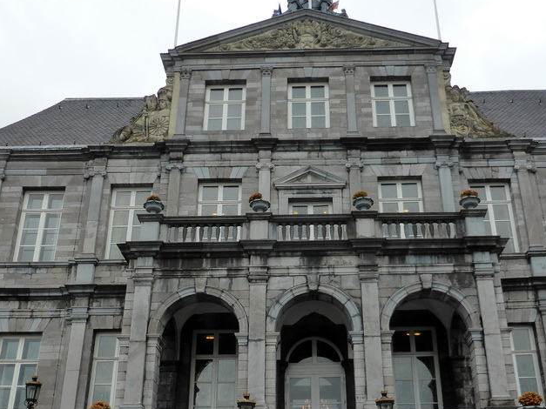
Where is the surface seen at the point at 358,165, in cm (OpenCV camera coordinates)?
(274, -124, 2181)

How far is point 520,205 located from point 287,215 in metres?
8.62

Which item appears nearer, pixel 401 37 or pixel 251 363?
pixel 251 363

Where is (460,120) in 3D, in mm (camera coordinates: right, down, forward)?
(6403, -2872, 23148)

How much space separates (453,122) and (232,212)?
322 inches

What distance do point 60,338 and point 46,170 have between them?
6199mm

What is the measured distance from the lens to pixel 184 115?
76.3 feet

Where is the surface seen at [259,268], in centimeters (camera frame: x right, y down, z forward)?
(-33, 165, 1744)

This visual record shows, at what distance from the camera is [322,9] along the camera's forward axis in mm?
33913

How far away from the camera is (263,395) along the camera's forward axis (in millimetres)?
15800

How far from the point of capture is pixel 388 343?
1644cm

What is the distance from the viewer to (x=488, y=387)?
15.8 m

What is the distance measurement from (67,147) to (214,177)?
17.9ft

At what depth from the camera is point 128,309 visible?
690 inches

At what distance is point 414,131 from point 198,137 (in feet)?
23.5

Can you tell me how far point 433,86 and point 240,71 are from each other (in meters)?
6.64

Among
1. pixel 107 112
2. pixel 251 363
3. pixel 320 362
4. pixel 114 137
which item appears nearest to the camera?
pixel 251 363

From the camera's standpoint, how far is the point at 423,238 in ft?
57.5

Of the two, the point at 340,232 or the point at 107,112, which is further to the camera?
the point at 107,112

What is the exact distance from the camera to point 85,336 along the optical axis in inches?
810

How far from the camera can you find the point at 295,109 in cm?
2337

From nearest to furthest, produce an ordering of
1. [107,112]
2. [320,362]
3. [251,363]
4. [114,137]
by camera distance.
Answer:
1. [251,363]
2. [320,362]
3. [114,137]
4. [107,112]

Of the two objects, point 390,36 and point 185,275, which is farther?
point 390,36
